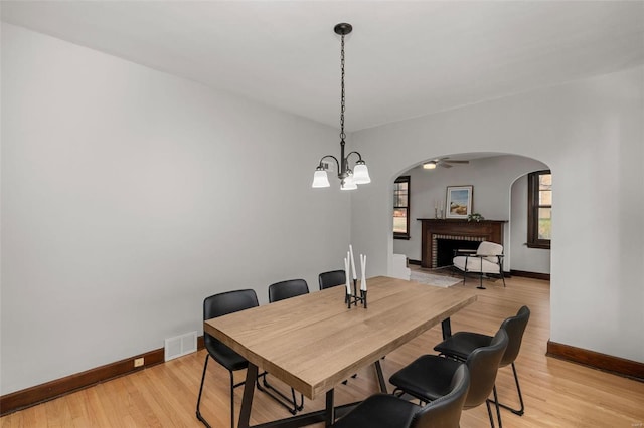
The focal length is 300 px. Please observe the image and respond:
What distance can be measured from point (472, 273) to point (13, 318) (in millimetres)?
7391

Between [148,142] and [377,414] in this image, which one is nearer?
[377,414]

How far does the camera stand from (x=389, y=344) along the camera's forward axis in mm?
1613

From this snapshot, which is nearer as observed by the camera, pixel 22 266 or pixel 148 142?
pixel 22 266

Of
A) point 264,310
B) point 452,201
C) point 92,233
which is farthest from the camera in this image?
point 452,201

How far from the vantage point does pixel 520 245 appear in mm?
6758

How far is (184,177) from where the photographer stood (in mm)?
3111

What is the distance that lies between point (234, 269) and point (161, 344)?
101 centimetres

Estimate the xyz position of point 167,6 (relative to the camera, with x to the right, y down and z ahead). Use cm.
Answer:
(-99, -134, 196)

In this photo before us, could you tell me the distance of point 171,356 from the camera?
3.00m

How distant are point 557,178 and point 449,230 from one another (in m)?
4.28

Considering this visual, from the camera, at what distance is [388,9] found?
77.4 inches

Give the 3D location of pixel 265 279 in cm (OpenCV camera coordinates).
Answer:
(-72, 83, 383)

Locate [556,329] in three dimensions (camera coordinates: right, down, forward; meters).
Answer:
(2.44, 1.20, 3.17)

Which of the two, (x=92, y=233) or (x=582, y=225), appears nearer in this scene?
(x=92, y=233)

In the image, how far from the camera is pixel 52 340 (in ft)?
7.86

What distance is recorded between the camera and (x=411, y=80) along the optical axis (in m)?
3.07

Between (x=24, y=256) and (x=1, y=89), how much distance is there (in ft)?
3.97

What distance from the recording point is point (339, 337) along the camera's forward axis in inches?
66.4

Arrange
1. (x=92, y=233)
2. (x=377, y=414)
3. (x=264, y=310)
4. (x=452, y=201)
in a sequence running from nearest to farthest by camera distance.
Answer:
(x=377, y=414)
(x=264, y=310)
(x=92, y=233)
(x=452, y=201)

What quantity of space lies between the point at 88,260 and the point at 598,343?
4.71m

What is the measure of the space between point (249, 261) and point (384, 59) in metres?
2.60

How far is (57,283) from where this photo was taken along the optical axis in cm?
241
